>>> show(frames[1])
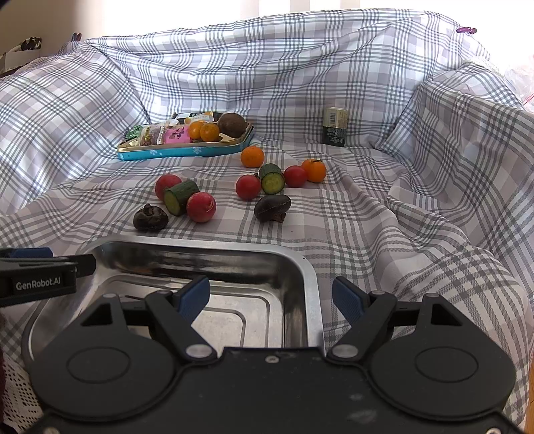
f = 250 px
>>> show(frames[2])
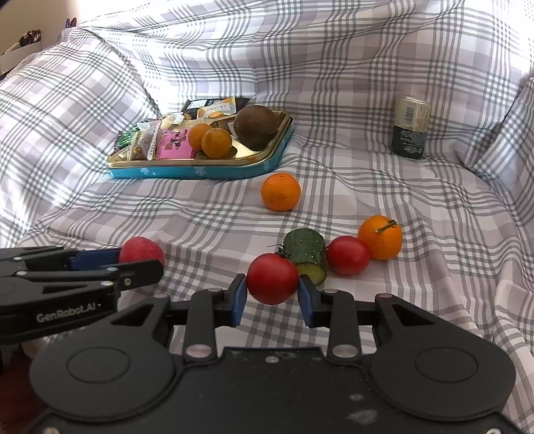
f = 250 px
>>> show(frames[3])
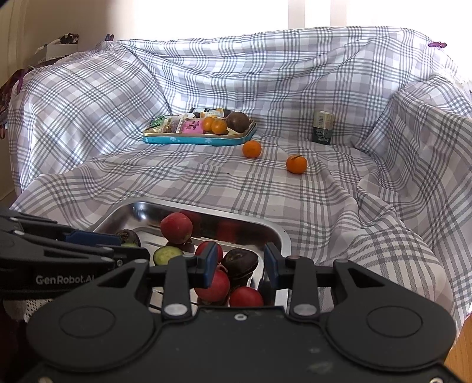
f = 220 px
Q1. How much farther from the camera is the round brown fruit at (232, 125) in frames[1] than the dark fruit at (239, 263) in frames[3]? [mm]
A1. 261mm

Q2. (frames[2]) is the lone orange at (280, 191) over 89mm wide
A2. no

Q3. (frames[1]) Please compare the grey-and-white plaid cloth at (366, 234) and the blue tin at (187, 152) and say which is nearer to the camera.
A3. the grey-and-white plaid cloth

